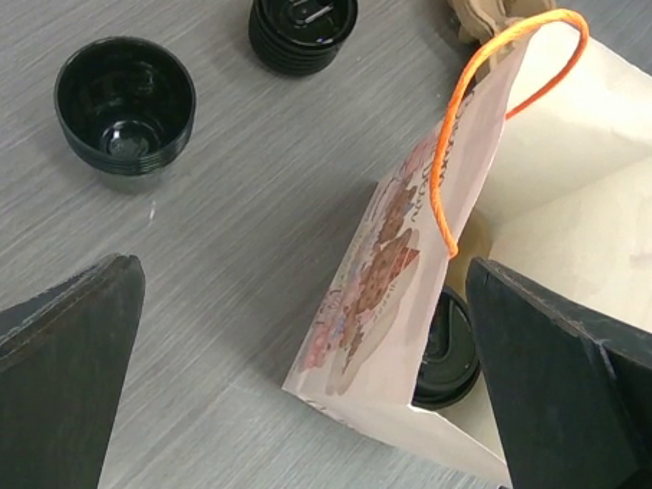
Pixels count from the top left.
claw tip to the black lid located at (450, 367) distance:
26 cm
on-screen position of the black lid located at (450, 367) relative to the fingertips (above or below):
below
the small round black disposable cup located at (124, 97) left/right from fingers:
14 cm to the left
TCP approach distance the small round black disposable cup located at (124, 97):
25 cm
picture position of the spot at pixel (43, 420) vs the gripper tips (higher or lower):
lower
